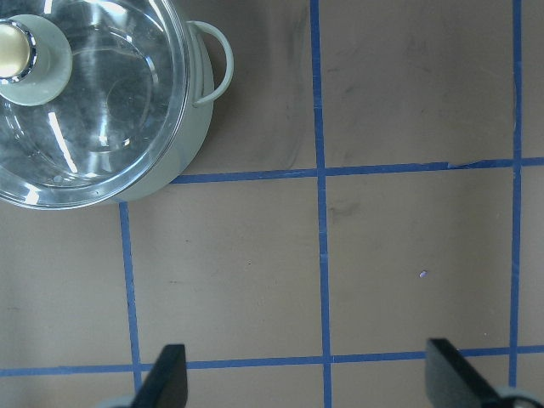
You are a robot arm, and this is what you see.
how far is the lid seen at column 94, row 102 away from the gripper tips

About 30.0 centimeters from the lid seen at column 94, row 102.

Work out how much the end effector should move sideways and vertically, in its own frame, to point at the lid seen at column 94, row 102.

Move 17.4 centimeters left and 13.1 centimeters up.

